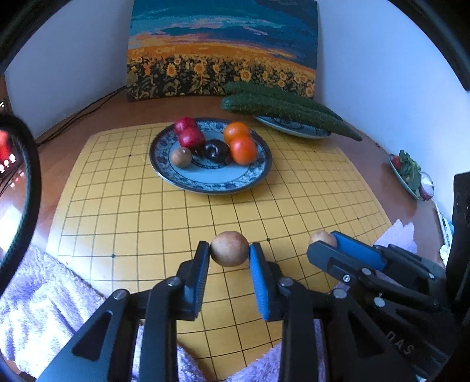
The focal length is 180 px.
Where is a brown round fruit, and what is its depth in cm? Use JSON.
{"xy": [229, 247], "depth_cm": 11.1}
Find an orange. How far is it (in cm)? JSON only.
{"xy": [242, 146], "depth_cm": 19.1}
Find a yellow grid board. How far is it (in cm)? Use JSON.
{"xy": [123, 228], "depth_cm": 14.5}
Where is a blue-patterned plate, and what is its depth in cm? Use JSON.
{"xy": [204, 177], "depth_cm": 19.2}
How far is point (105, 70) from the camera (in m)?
0.278
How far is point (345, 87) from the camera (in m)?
0.381
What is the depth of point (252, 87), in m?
0.306
